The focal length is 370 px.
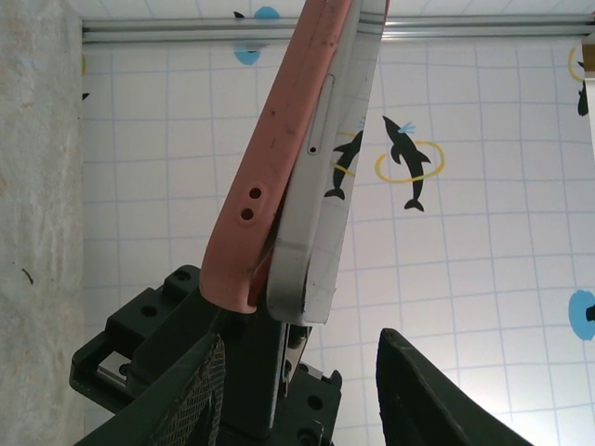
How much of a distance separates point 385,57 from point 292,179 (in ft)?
2.35

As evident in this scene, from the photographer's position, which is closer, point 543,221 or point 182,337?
point 182,337

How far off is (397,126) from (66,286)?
606 mm

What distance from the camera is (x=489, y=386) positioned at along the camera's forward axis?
26.02 inches

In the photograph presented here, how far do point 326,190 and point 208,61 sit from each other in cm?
68.1

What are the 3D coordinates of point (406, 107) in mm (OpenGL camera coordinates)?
(210, 224, -692)

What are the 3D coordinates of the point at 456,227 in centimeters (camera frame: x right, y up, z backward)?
(29.9, -0.4, -68.1)

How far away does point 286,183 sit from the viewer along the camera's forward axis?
0.244 ft

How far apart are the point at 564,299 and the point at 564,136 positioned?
320 mm

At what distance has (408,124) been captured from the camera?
0.69 metres

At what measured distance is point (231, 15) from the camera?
2.098 feet

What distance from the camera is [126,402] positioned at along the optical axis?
0.13 metres

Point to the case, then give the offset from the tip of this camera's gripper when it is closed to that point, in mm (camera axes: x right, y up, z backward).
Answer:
(278,158), offset (-5, 46, 22)

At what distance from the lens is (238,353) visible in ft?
0.37

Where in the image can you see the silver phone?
(325, 203)

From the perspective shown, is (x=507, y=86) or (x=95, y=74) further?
(x=507, y=86)

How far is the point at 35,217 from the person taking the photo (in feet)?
1.44

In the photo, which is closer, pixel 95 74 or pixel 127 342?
pixel 127 342

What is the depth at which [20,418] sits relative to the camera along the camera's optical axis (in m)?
0.39
